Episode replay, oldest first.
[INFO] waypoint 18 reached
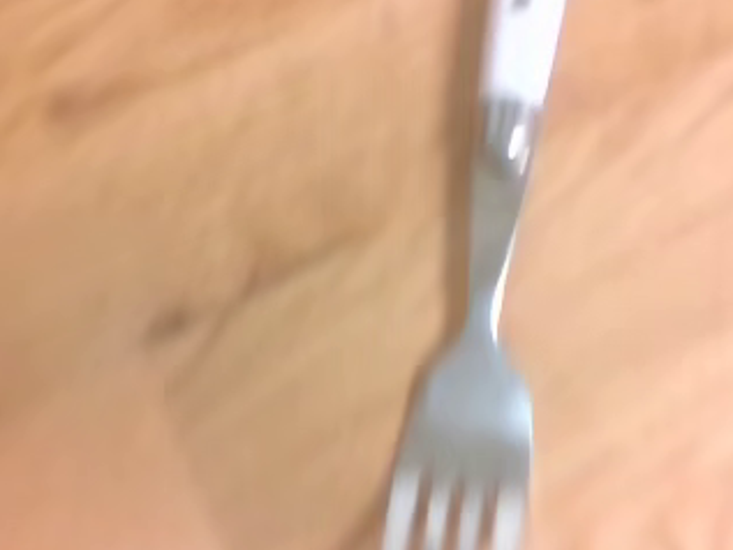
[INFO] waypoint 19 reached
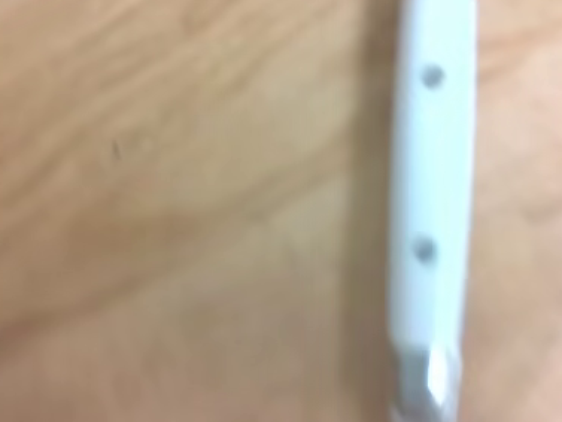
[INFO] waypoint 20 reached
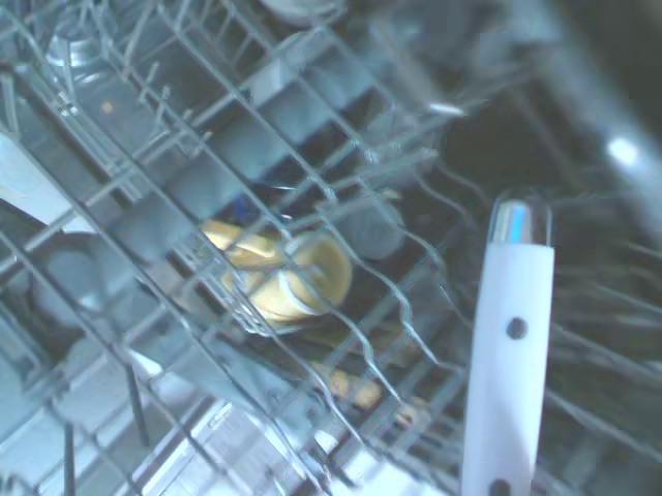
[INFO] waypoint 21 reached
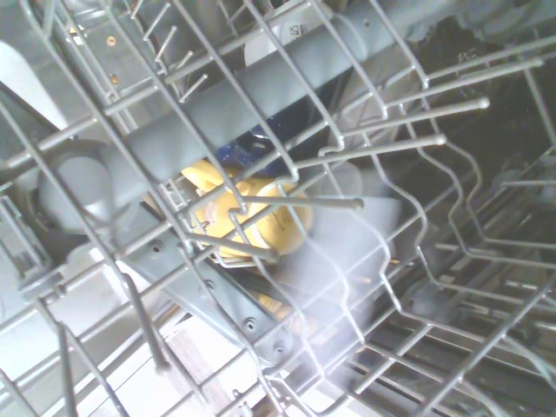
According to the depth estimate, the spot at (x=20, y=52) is 58.8cm from the camera.
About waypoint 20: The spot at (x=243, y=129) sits 32.3cm from the camera.
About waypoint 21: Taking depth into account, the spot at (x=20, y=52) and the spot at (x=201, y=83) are 20.2cm apart.
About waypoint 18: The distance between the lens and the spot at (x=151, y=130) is 30.7cm.
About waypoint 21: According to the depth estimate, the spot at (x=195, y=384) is 26.9cm from the camera.
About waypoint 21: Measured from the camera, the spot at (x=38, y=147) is 24.0cm away.
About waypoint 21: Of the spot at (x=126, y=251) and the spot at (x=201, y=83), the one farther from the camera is the spot at (x=201, y=83).
